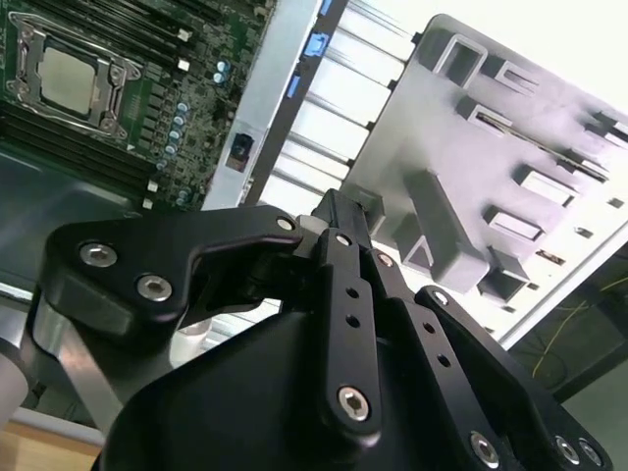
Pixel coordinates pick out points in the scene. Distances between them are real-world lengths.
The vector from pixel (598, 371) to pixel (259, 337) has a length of 2.11 m.
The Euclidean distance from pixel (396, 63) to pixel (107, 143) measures 0.26 m.
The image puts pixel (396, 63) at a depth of 0.32 m.
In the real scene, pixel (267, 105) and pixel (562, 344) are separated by 1.87 m, point to point.
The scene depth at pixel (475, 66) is 0.28 m.
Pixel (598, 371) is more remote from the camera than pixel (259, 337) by 1.59 m.
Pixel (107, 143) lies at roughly 0.35 m from the camera.
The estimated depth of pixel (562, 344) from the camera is 1.62 m.
